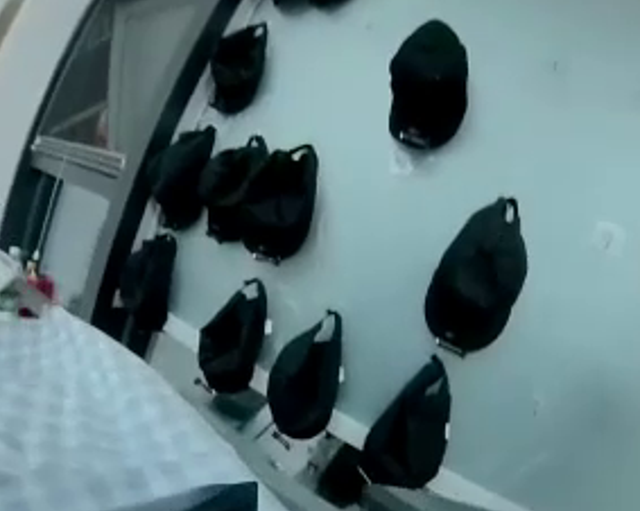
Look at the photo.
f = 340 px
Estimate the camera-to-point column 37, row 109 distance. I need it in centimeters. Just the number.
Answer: 119
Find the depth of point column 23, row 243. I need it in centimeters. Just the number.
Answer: 128
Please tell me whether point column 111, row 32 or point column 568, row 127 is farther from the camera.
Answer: point column 111, row 32
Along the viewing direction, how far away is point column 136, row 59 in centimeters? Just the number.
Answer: 122
